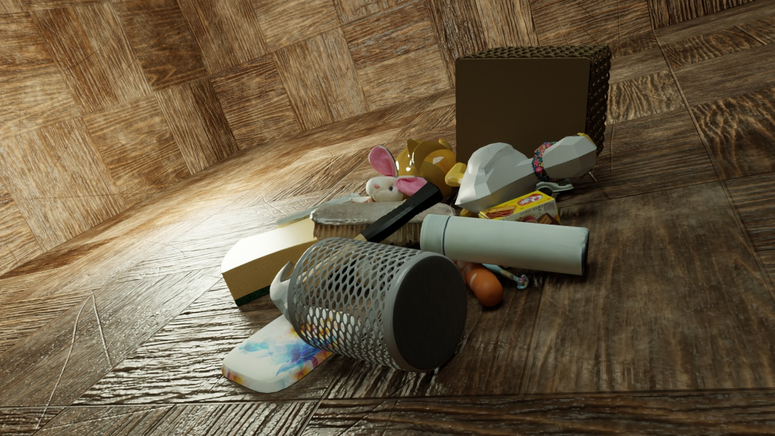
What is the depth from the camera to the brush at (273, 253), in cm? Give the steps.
Edges: (221, 275), (314, 229)
True span parallel to the image plane ~ 21.4 cm
Span in the image = sqrt((314 - 221)**2 + (275 - 229)**2) = 104 px
Focal length ~ 560 px
Depth = focal length * true span / span in the image = 560 * 21.4 / 104 = 115.2 cm
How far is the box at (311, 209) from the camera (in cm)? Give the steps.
Edges: (274, 224), (359, 194)
True span parallel to the image plane ~ 21.2 cm
Span in the image = sqrt((359 - 274)**2 + (224 - 194)**2) = 90 px
Depth = focal length * true span / span in the image = 560 * 21.2 / 90 = 131.9 cm
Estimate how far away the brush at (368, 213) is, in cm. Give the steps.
Edges: (310, 215), (455, 214)
True span parallel to the image plane ~ 26.9 cm
Span in the image = sqrt((455 - 310)**2 + (215 - 214)**2) = 145 px
Depth = focal length * true span / span in the image = 560 * 26.9 / 145 = 103.9 cm
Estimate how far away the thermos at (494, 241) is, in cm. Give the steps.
Edges: (420, 235), (587, 252)
True span parallel to the image plane ~ 24.0 cm
Span in the image = sqrt((587 - 420)**2 + (252 - 235)**2) = 168 px
Depth = focal length * true span / span in the image = 560 * 24.0 / 168 = 80.0 cm
